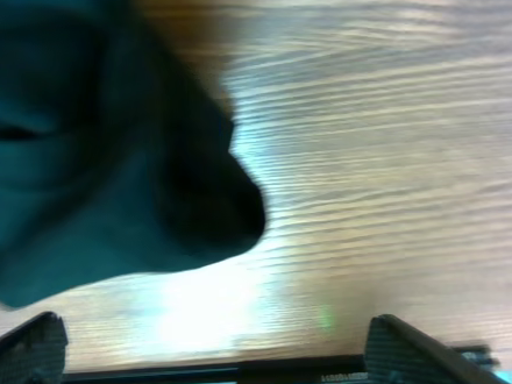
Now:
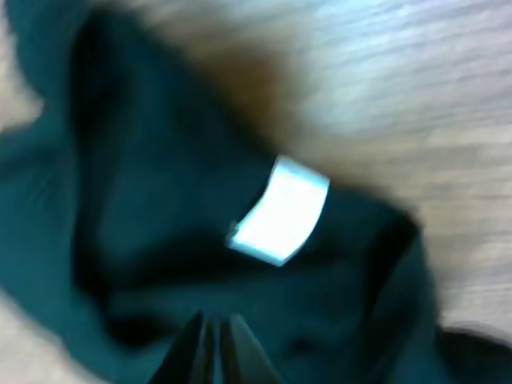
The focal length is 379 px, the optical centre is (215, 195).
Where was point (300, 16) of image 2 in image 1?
out of view
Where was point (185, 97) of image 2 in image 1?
out of view
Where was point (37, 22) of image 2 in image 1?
out of view
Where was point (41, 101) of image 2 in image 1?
out of view
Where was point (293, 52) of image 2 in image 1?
out of view
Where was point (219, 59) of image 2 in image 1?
out of view
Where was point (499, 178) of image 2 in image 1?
out of view
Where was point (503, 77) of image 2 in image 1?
out of view
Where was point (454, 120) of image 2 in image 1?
out of view
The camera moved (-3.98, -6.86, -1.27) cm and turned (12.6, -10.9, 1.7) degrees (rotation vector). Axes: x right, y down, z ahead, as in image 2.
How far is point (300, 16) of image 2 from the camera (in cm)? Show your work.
In image 1: out of view, so can't triangulate
Depth ≈ 15.5 cm
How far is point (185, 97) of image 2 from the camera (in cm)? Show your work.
In image 1: out of view, so can't triangulate
Depth ≈ 17.0 cm
